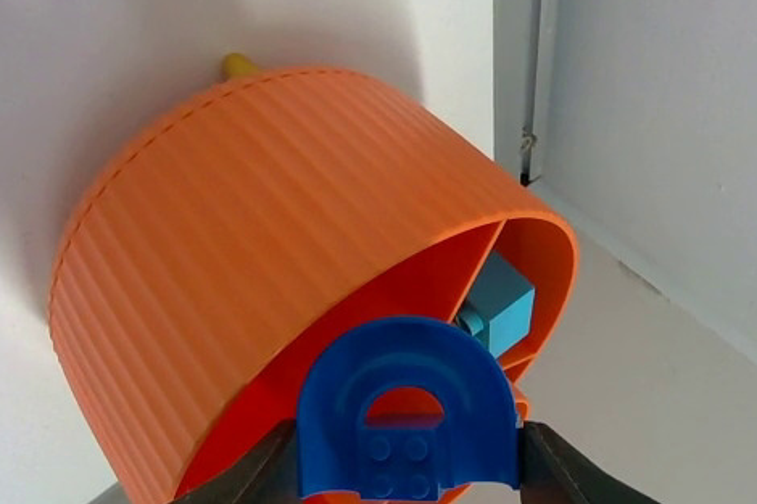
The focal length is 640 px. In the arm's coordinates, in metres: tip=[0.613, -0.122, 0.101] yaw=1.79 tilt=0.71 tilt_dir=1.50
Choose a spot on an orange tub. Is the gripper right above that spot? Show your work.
Orange tub: at (295, 206)
Going straight down, the gripper lands at: (178, 159)
Error right in the picture ~ 0.005 m
Error up in the picture ~ 0.035 m (measured parallel to the ground, though from here the point appears below the landing spot)
Picture right, in the arm's axes = (cos(yaw), sin(yaw)) = (cos(1.79), sin(1.79)) = (-0.217, 0.976)
Picture up, in the arm's axes = (-sin(yaw), cos(yaw)) = (-0.976, -0.217)
Move = error right * picture right + error up * picture up = 0.005 * (-0.217, 0.976) + 0.035 * (-0.976, -0.217) = (-0.035, -0.003) m
Target = tip + move = (0.613, -0.122) + (-0.035, -0.003) = (0.578, -0.125) m
Distance to move = sqrt((-0.035)**2 + (-0.003)**2) = 0.035 m
Lined up (within 0.02 m)? 0.035 >= 0.02, so no
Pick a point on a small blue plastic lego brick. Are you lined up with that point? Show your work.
Small blue plastic lego brick: at (496, 311)
Going straight down, the gripper lands at: (178, 159)
Error right in the picture ~ 0.051 m
Error up in the picture ~ -0.027 m
Picture right, in the arm's axes = (cos(yaw), sin(yaw)) = (cos(1.79), sin(1.79)) = (-0.217, 0.976)
Picture up, in the arm's axes = (-sin(yaw), cos(yaw)) = (-0.976, -0.217)
Move = error right * picture right + error up * picture up = 0.051 * (-0.217, 0.976) + (-0.027) * (-0.976, -0.217) = (0.015, 0.056) m
Target = tip + move = (0.613, -0.122) + (0.015, 0.056) = (0.628, -0.066) m
Distance to move = sqrt(0.015**2 + 0.056**2) = 0.058 m
Lined up (within 0.02 m)? 0.058 >= 0.02, so no
